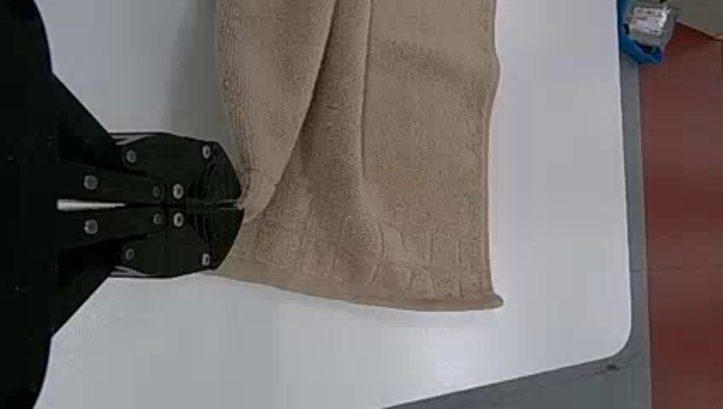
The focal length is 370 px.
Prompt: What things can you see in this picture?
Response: There is a black gripper, a piece of fabric, a white table, and a blue and silver object near the top right corner.

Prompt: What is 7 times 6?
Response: 42

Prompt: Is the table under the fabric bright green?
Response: No, the table under the fabric is white.

Prompt: Give me the depth of the towel at (427, 154). (in mm)
Response: 296 millimetres

Prompt: How far off is the point at (590, 74) from whoever took this picture (mm)?
Response: 399 millimetres

Prompt: the depth at the point at (319, 123) (mm)?
Response: 252 millimetres

Prompt: The point at (157, 317) and the point at (543, 273): which of them is farther from the lens?
Response: The point at (543, 273)

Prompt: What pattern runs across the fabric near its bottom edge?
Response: A band of raised, block-like square shapes runs across it near the bottom edge.

